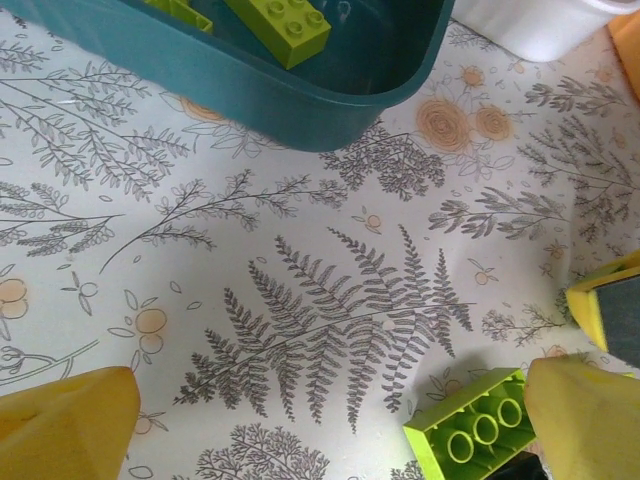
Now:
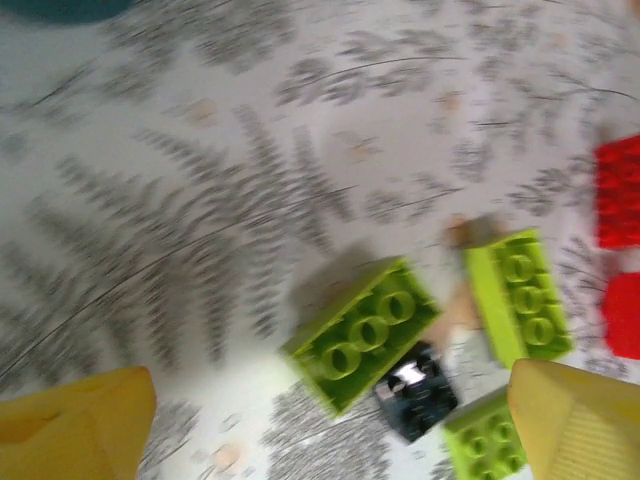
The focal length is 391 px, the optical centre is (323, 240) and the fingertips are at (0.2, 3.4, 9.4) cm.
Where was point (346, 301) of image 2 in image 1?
[470, 396]
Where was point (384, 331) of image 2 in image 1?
[494, 431]
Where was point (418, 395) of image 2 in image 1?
out of view
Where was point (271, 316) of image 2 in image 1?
[398, 395]
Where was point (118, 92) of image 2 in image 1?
[322, 198]
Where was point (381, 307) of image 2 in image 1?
[494, 409]
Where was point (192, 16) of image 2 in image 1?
[380, 156]
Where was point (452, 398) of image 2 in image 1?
out of view
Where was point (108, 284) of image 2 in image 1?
[286, 335]
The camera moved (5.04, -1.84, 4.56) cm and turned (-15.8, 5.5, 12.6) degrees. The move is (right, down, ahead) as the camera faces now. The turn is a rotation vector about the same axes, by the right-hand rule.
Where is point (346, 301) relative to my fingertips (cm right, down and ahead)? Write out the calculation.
Match in image 1: (470, 396)
Lens distortion: small
Without the rotation = (470, 396) rotated by (15.8, -5.5, -12.6) degrees = (438, 251)
Parallax in x = 438 - 346 = 92 px
Pixels from centre = 438 - 323 = 115 px
Depth = (focal length * move right - pixels from centre * move ahead) / parallax = (391 * 5.04 - 115 * 4.56) / 92 = (1970.64 - 524.4) / 92 = 1446.24 / 92 = 15.7 cm
Right of the camera = (x - centre x) * depth / focal length = (346 - 323) * 15.7 / 391 = 0.9 cm
Down from the camera = (y - centre y) * depth / focal length = (301 - 240) * 15.7 / 391 = 2.4 cm
From the fingertips = (right, down, depth) - fingertips = (0.9, 2.4, 15.7) - (0.2, 3.4, 9.4) = (0.7, -1.0, 6.3) cm
Is that point where the fingertips would close? no
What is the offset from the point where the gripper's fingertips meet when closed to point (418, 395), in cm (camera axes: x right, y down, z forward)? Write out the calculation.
Match in image 1: out of view, so can't triangulate
Depth: about 16.3 cm
Right of the camera = (x - centre x) * depth / focal length = (418 - 323) * 16.3 / 391 = 4.0 cm
Down from the camera = (y - centre y) * depth / focal length = (395 - 240) * 16.3 / 391 = 6.5 cm
From the fingertips = (right, down, depth) - fingertips = (4.0, 6.5, 16.3) - (0.2, 3.4, 9.4) = (3.8, 3.1, 6.9) cm
Is that point where the fingertips would close? no
